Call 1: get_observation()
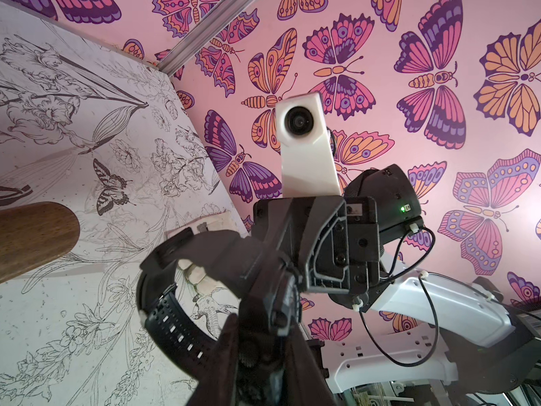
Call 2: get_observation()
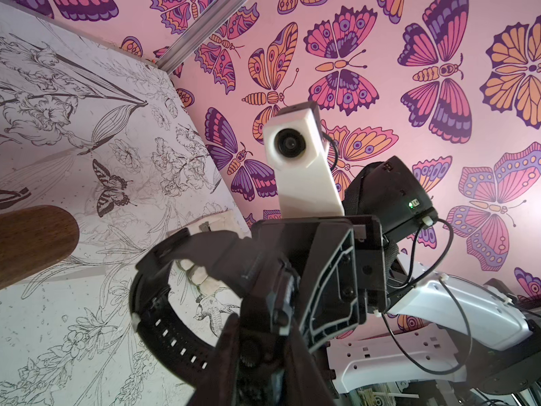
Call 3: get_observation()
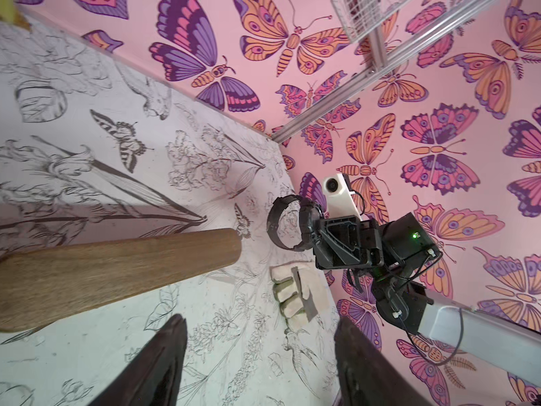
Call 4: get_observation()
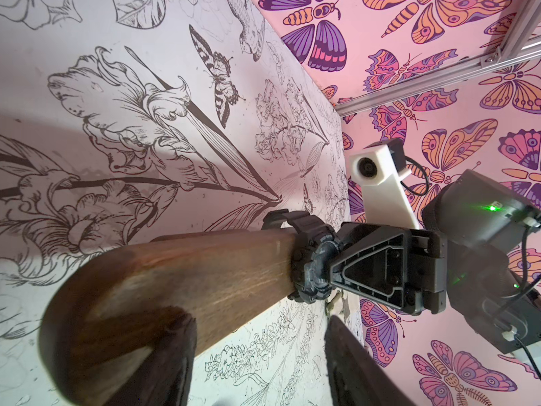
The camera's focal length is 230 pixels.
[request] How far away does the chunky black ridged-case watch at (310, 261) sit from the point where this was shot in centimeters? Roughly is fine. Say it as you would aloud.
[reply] eighteen centimetres
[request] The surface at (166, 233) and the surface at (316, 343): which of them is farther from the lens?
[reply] the surface at (316, 343)
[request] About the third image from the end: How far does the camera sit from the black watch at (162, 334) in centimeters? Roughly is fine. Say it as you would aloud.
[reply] twelve centimetres
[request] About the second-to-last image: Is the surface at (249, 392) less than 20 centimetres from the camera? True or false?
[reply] false
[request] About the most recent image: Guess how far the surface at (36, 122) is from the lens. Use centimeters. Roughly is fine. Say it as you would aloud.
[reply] twelve centimetres
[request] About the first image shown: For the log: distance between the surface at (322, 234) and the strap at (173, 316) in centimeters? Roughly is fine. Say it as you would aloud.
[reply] nine centimetres
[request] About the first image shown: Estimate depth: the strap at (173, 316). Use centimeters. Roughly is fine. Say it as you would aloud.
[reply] twelve centimetres
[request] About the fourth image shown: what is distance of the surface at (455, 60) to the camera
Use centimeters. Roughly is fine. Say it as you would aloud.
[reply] sixty-one centimetres
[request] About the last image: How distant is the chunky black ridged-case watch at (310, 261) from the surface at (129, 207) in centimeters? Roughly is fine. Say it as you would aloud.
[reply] fourteen centimetres
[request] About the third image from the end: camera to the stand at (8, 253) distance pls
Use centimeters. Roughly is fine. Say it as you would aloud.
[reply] sixteen centimetres
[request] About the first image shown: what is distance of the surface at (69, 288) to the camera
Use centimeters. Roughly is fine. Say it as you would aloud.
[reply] twenty-six centimetres
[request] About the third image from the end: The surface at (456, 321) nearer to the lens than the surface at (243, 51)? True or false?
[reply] true
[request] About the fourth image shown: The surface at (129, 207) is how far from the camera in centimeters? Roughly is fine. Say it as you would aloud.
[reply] sixteen centimetres
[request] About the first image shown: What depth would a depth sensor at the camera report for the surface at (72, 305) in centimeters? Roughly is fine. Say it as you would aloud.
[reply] twenty-five centimetres
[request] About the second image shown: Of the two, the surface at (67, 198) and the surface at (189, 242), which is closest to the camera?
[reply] the surface at (189, 242)
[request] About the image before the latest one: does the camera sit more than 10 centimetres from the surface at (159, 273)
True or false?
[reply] true
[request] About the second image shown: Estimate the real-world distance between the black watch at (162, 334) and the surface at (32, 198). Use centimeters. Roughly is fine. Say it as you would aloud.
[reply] twenty-seven centimetres
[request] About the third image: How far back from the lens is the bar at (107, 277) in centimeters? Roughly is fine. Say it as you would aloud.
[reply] nineteen centimetres
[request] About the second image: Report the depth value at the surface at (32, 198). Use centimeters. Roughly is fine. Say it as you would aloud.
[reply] twenty-six centimetres
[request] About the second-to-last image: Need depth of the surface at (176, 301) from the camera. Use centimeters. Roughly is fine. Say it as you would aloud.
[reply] thirty-one centimetres
